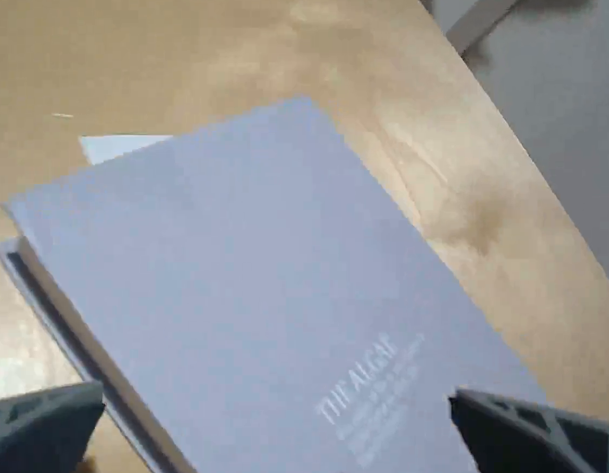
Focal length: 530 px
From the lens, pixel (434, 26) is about 493 mm away.
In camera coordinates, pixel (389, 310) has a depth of 221 mm.
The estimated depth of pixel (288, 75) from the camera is 322 mm.
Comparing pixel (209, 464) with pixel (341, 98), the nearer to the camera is pixel (209, 464).
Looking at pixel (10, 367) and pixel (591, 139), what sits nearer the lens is pixel (10, 367).
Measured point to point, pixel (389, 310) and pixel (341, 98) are 171 mm apart.
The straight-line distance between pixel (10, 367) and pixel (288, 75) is 232 mm.
